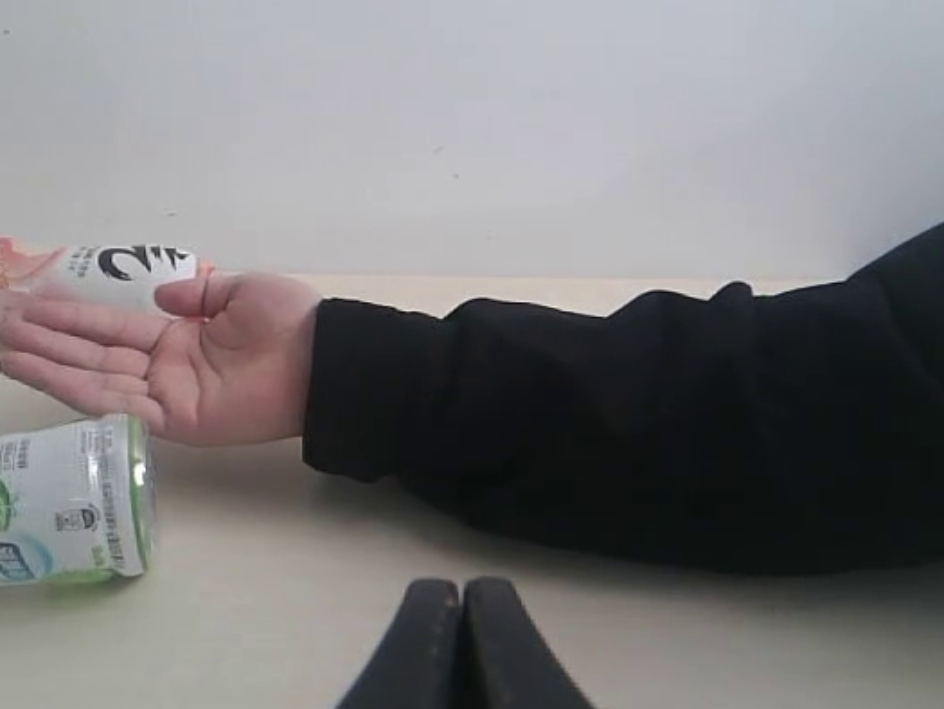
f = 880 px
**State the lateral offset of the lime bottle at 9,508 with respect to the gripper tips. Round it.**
left: 0.17 metres

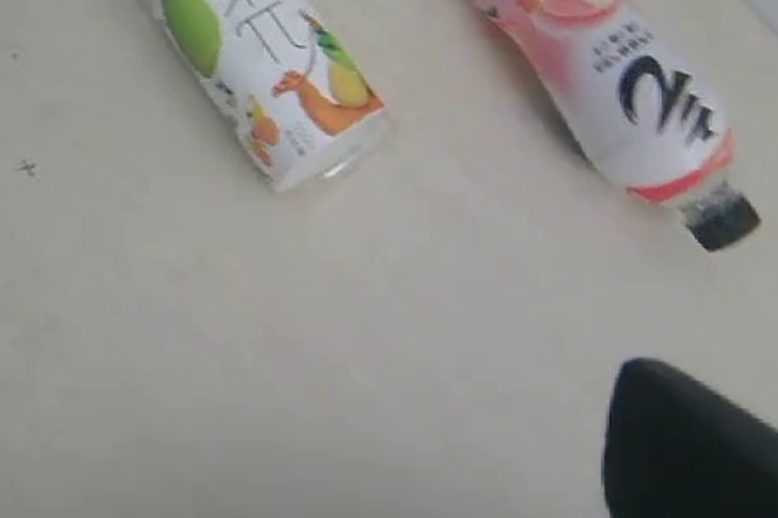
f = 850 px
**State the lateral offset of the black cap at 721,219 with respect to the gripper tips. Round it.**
right: 0.22 metres

